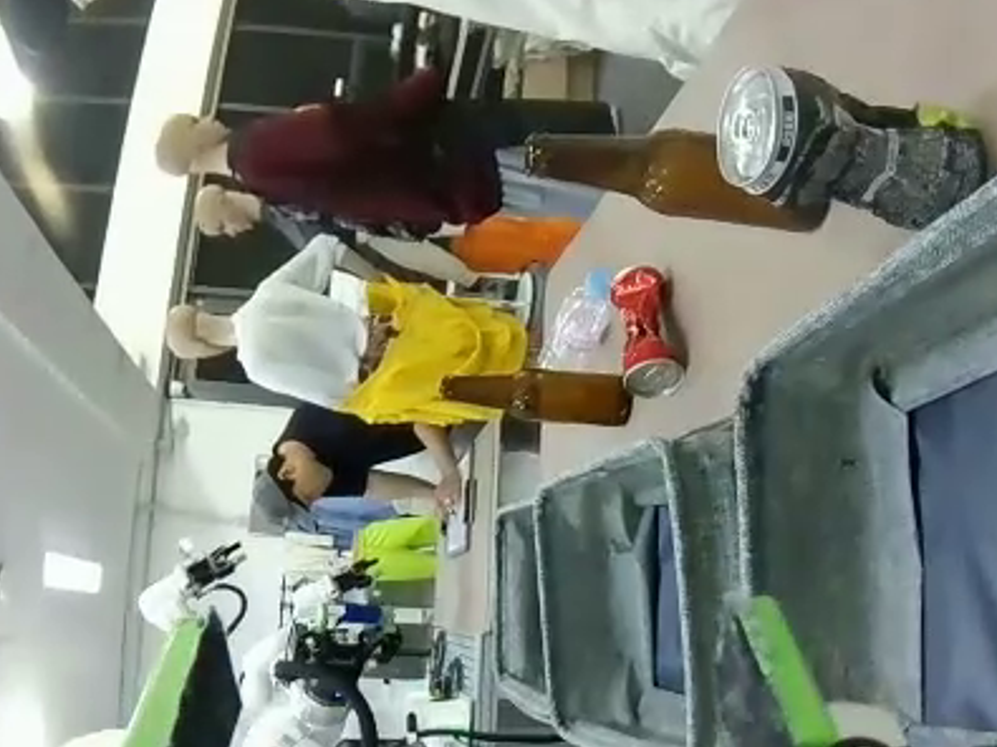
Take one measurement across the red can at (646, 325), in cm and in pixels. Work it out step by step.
Physical size ≈ 12.1 cm
Opposite edges: (637, 265), (658, 395)
Apparent size = √((658 − 637)² + (395 − 265)²) = 132 px
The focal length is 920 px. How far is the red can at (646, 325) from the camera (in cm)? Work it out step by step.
Distance from the camera = focal length × physical size ÷ apparent size = 920 × 12.1 ÷ 132 = 84.3 cm
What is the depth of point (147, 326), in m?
5.419
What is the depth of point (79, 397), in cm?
432.8
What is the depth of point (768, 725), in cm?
10.6
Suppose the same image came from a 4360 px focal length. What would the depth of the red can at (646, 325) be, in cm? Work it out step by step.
Distance from the camera = focal length × physical size ÷ apparent size = 4360 × 12.1 ÷ 132 = 399.7 cm
